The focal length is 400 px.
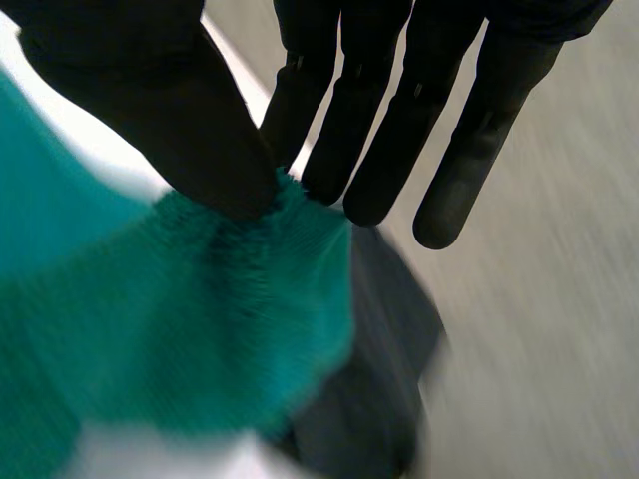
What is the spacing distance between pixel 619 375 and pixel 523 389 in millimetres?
134

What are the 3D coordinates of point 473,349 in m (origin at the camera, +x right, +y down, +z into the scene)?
(0.262, 0.189, 0.651)

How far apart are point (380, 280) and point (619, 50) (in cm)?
42.6

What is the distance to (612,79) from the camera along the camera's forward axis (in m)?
0.488

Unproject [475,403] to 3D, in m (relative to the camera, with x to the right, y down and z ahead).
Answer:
(0.277, 0.290, 0.677)

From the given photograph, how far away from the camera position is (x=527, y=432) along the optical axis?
2.152 ft

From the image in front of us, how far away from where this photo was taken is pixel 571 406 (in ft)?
2.026

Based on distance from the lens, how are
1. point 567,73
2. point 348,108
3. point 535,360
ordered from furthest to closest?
point 535,360
point 567,73
point 348,108

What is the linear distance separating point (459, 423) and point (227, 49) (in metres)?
0.757

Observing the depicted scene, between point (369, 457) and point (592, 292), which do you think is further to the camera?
point (592, 292)

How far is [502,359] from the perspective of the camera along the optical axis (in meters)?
0.637

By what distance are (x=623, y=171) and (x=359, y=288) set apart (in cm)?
44.5

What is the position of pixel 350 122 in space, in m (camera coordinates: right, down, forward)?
(0.011, -0.038, 0.129)

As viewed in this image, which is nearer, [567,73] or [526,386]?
[567,73]

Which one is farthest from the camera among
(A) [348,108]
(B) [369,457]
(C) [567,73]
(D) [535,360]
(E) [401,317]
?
(D) [535,360]

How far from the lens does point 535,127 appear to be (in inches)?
20.92

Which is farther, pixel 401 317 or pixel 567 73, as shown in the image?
pixel 567 73

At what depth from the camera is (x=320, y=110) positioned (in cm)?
63.4

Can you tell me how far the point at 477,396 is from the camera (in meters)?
0.672

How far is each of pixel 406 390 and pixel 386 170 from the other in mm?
187

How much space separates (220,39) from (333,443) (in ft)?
2.049

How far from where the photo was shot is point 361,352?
9.76 inches

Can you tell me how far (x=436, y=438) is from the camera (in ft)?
2.384
